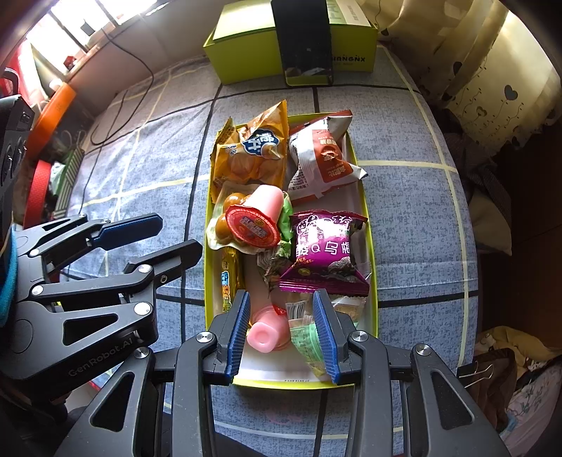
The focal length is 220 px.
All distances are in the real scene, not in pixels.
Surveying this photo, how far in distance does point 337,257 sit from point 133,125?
48.8 centimetres

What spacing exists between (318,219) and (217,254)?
0.354 feet

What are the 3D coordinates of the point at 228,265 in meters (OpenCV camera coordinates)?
(-0.050, 0.026, 0.202)

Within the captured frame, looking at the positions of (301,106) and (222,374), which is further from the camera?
(301,106)

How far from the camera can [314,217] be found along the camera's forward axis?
0.162 m

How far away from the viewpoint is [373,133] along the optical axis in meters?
0.233

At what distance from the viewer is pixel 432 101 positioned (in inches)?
15.37

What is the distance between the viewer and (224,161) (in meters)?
0.201

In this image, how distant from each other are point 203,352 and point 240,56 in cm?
38.5

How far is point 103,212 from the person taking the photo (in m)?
0.295

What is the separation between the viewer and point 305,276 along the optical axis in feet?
0.494

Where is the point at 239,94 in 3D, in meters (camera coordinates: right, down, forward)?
(-0.067, -0.236, 0.291)

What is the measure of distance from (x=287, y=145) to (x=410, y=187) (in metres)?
0.144

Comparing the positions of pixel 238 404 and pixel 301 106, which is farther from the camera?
pixel 301 106

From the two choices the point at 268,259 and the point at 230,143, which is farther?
the point at 230,143

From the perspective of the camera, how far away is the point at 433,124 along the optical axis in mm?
222

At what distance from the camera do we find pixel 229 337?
0.078 m
